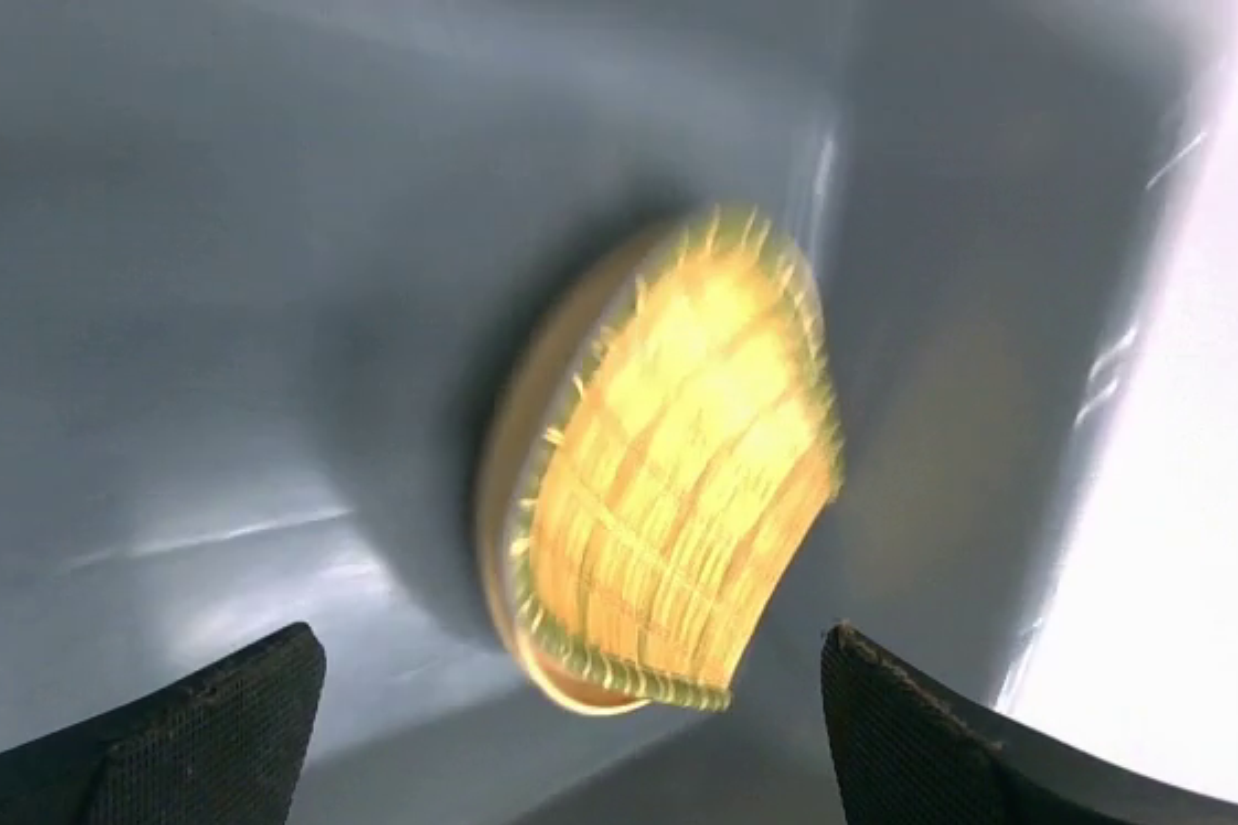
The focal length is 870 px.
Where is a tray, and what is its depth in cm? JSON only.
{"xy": [671, 475], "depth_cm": 35.2}
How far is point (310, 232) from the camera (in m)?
0.239
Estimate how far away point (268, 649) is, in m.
0.127
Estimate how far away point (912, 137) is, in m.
0.351
